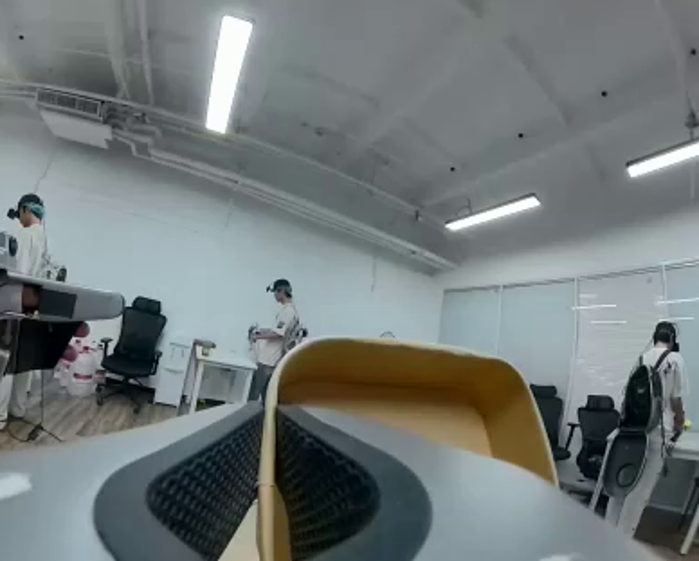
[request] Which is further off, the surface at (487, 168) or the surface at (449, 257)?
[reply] the surface at (449, 257)
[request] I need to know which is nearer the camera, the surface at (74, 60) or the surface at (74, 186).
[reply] the surface at (74, 60)
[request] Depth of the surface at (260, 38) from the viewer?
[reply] 2.15 m
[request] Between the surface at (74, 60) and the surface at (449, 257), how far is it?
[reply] 6.74 m
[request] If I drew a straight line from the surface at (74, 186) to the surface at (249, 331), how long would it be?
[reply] 3.18 m
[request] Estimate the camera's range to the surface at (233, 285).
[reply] 3.42 m
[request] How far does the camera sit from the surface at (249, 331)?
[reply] 3.30 m
